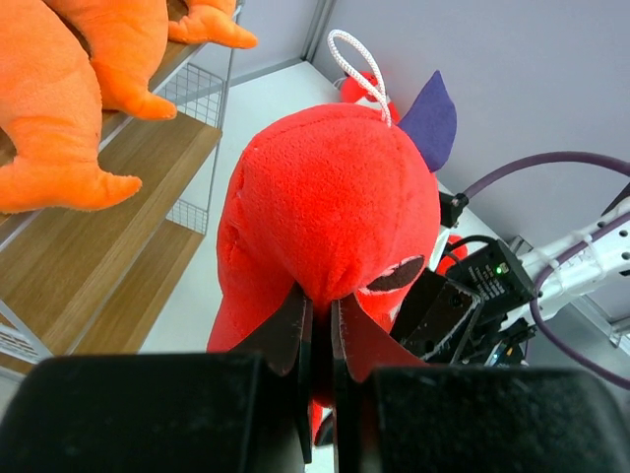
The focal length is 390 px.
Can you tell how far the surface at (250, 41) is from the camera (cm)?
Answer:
Estimated at 27.9 cm.
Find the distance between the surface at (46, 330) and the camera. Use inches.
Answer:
Close to 11.8 in.
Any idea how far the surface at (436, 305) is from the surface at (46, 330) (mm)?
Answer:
Best guess: 295 mm.
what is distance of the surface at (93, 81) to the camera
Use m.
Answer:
It's 0.171 m away.
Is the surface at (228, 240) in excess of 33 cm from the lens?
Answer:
Nope
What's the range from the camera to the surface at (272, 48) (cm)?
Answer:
About 92.9 cm.
